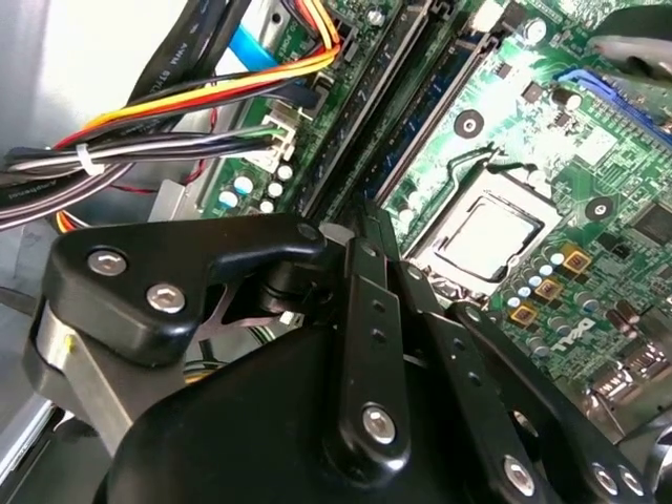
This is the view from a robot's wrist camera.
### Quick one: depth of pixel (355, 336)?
~8 centimeters.

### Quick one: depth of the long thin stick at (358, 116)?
~15 centimeters.

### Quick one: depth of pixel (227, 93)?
~11 centimeters.

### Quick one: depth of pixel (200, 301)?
~8 centimeters.

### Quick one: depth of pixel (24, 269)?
~15 centimeters.

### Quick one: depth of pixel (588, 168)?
~18 centimeters.

